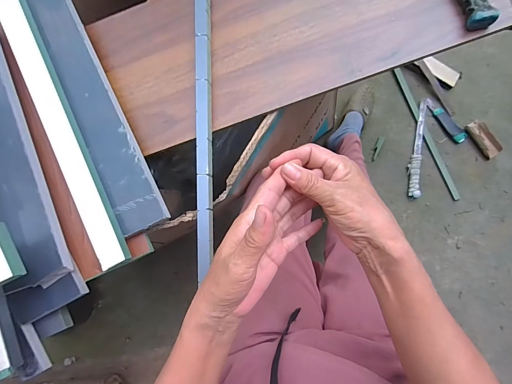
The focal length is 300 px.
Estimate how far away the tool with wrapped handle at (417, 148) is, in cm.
93.1
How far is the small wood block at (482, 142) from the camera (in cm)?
91.6
